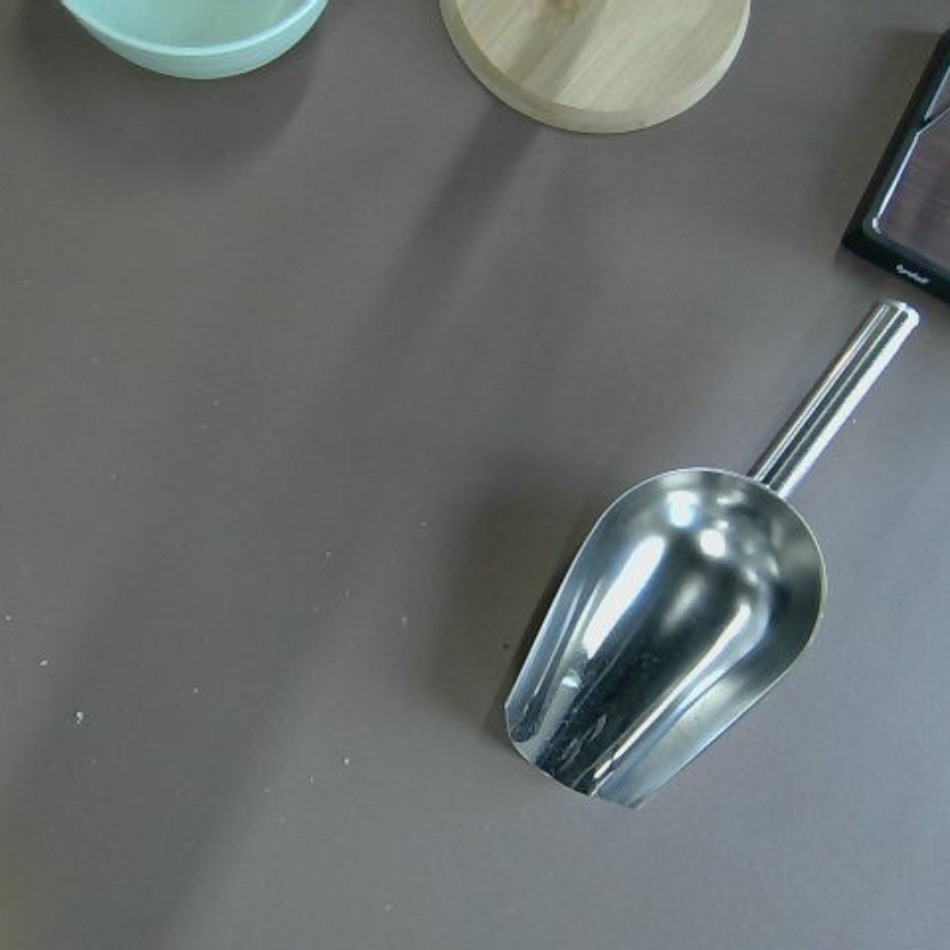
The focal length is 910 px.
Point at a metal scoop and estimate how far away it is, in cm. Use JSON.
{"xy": [689, 598], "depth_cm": 38.7}
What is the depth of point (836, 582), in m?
0.409
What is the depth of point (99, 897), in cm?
37.5
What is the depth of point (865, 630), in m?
0.407
